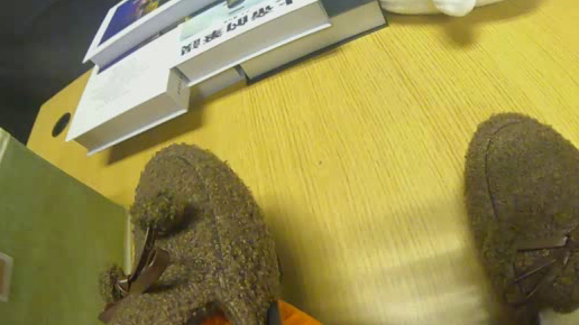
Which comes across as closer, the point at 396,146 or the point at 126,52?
the point at 396,146

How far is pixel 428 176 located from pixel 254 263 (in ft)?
0.55

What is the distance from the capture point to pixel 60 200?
0.27m

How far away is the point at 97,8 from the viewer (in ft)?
2.04

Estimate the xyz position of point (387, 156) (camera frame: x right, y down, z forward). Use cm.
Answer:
(7.6, -0.5, 27.6)

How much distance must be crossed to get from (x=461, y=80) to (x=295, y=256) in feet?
0.69

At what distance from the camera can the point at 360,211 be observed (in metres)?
0.26

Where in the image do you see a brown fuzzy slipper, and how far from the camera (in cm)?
(198, 244), 13.6 cm

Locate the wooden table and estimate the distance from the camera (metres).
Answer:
(383, 150), 0.280 metres

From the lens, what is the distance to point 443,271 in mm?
217

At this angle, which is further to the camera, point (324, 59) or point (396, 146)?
point (324, 59)

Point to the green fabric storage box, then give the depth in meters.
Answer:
(24,296), 0.194 meters

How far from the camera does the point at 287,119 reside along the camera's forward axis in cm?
33.8

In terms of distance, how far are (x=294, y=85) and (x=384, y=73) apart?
89 millimetres

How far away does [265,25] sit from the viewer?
1.044ft

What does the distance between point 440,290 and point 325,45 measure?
277 mm

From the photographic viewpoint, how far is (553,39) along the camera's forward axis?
24.9 centimetres

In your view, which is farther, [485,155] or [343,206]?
[343,206]

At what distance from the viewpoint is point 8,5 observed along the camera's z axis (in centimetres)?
54.8

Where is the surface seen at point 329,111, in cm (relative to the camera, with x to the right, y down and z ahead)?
(3.6, -5.2, 32.2)
